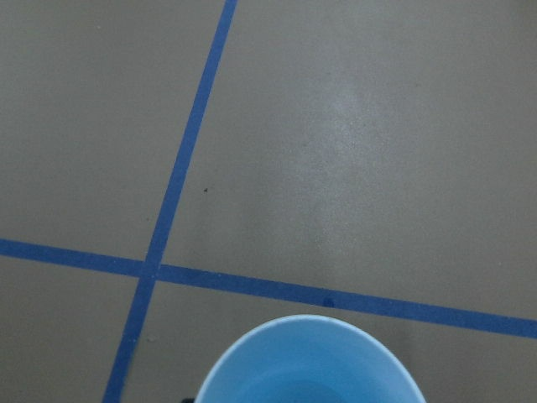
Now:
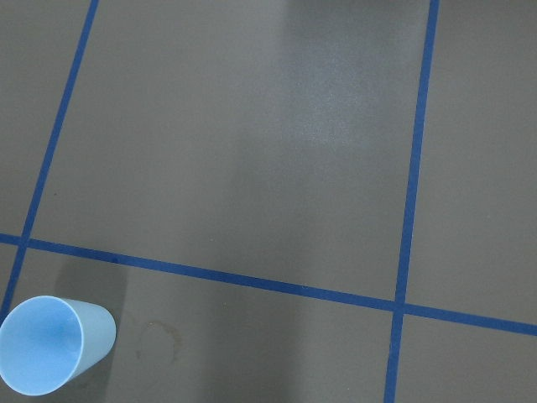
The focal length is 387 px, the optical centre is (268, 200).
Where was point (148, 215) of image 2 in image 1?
[375, 222]
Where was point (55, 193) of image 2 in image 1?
[207, 188]
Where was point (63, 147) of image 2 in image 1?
[215, 121]
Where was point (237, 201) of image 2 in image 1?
[522, 198]
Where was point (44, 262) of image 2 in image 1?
[192, 307]
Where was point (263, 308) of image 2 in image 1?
out of view
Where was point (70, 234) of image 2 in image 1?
[237, 256]
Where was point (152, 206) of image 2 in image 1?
[380, 209]
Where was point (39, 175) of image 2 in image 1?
[176, 161]
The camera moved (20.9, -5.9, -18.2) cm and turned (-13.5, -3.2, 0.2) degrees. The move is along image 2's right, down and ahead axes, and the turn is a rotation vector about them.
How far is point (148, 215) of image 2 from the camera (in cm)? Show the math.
Match in image 1: (375, 222)
Lens distortion: small
With the camera's turn undone = (375, 222) rotated by (13.5, 3.2, -0.2) degrees = (400, 129)
Disparity in x = 400 - 148 = 252 px
Pixels from centre = 400 - 268 = 132 px
Depth = (focal length · move right - pixels from centre · move ahead) / disparity = (387 · 20.9 - 132 · (-18.2)) / 252 = (8088.3 - (-2402.4)) / 252 = 10490.7 / 252 = 41.6 cm
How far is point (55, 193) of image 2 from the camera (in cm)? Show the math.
Match in image 1: (207, 188)
Lens distortion: small
With the camera's turn undone = (207, 188) rotated by (13.5, 3.2, -0.2) degrees = (227, 95)
Disparity in x = 227 - 55 = 172 px
Pixels from centre = 227 - 268 = -41 px
Depth = (focal length · move right - pixels from centre · move ahead) / disparity = (387 · 20.9 - (-41) · (-18.2)) / 172 = (8088.3 - 746.2) / 172 = 7342.1 / 172 = 42.7 cm
